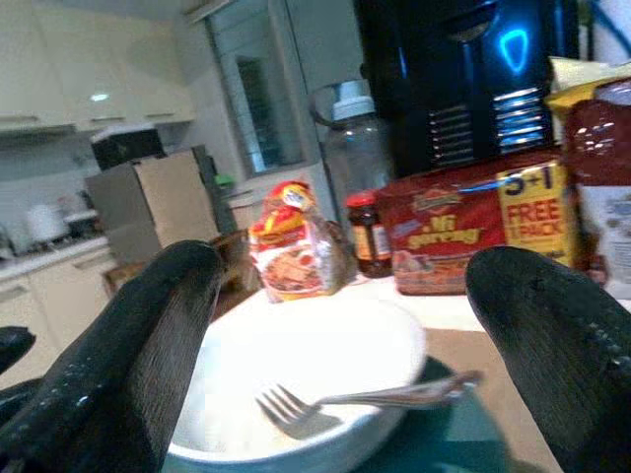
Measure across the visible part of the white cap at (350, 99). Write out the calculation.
Real span ≈ 4.8 cm
Endpoints: (346, 81), (354, 115)
Apparent span = √((354 - 346)² + (115 - 81)²) = 35 px
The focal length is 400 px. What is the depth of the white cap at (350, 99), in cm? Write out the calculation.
Distance = focal length × real span / apparent span = 400 × 4.8 / 35 = 54.9 cm
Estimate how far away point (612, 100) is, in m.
0.316
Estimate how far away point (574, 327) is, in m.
0.063
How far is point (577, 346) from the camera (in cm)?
6.3
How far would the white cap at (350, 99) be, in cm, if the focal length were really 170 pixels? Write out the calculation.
Distance = focal length × real span / apparent span = 170 × 4.8 / 35 = 23.3 cm
